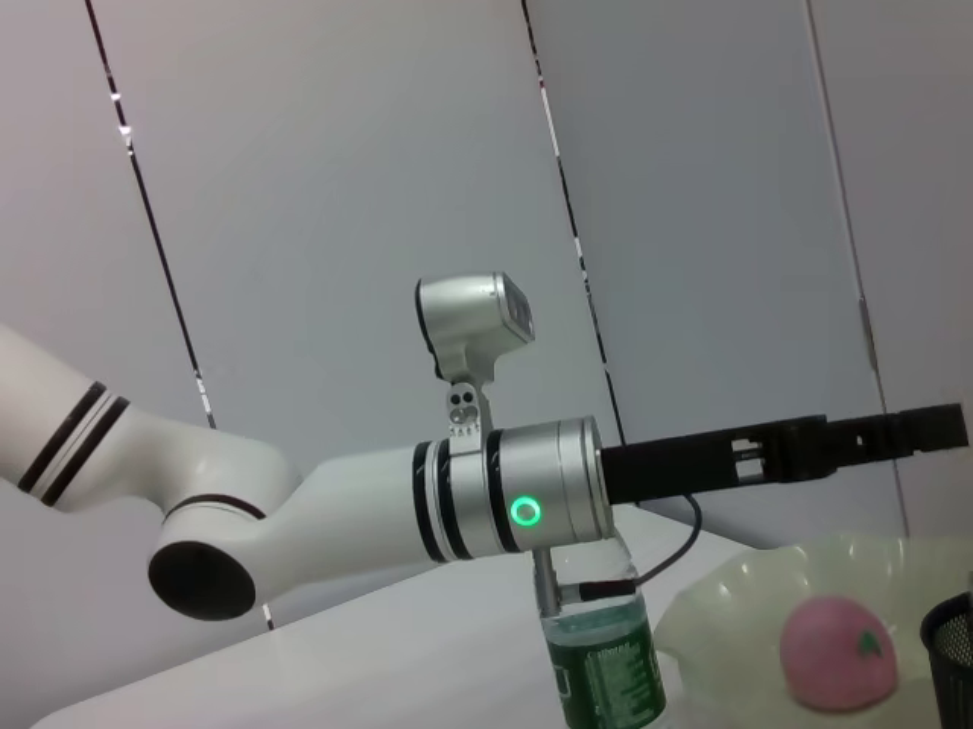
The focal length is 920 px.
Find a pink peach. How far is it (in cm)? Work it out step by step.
Location: (835, 652)
Edges: (780, 653), (894, 653)
Size in pixels = 894 − 780 = 114 px
Physical size ≈ 6.2 cm
Distance = focal length × physical size / size in pixels = 920 × 6.2 / 114 = 50.0 cm
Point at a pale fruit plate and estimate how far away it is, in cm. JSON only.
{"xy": [760, 583], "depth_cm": 60.7}
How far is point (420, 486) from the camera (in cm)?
43.7
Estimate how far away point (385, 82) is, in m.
0.884
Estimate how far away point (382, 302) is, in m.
0.894
